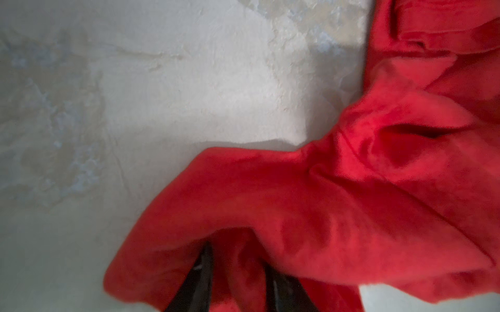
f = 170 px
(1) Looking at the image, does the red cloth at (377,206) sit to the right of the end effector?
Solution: yes
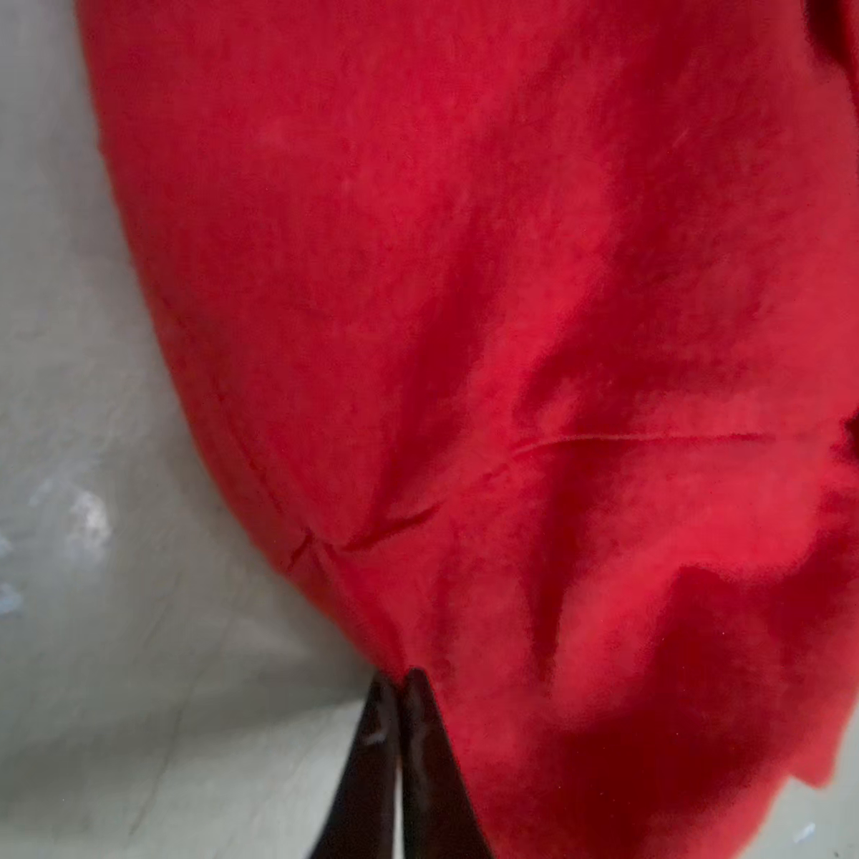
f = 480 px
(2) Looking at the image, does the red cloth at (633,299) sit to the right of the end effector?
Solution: yes
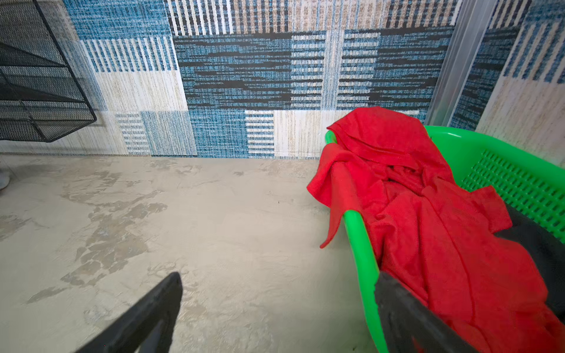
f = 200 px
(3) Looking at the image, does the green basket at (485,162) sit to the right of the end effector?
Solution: yes
